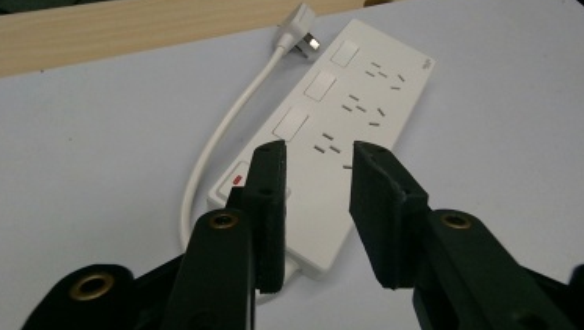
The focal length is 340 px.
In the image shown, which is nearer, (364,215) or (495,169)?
(364,215)

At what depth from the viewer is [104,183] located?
22.3 centimetres

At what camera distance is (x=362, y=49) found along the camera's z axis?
284 millimetres

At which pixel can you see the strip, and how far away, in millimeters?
[354,97], 257 millimeters

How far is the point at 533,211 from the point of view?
261mm

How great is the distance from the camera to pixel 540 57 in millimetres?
359

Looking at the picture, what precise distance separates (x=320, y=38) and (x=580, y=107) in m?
0.266

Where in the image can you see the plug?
(301, 39)

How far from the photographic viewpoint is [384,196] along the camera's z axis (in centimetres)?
8.7

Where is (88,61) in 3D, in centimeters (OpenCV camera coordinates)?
(-16.0, -8.1, 26.9)

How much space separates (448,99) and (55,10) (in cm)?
36.6

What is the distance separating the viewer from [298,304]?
0.664ft

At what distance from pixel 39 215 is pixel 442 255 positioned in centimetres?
23.1

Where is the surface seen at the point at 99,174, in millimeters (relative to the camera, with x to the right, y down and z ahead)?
(-127, 6, 225)

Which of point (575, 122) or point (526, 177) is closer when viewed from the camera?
point (526, 177)

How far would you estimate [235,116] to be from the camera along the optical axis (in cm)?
23.9

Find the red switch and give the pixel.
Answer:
(235,180)

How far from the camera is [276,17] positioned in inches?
13.81

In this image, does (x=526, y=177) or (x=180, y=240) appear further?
(x=526, y=177)
